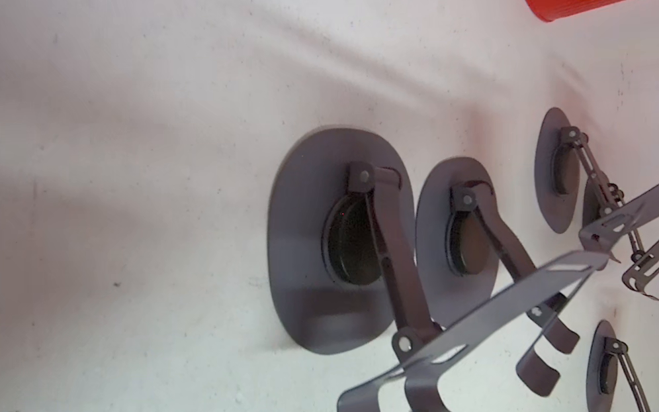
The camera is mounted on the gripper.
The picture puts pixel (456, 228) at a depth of 224 millimeters.
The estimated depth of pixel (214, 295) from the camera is 139 millimeters.
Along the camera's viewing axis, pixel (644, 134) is 516 millimeters out.
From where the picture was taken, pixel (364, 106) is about 186 millimeters away.
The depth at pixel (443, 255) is 225 millimeters.
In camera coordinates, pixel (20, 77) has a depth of 103 millimeters.
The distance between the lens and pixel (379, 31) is 192 millimeters.
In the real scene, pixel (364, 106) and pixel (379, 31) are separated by 34 millimeters, point to point.
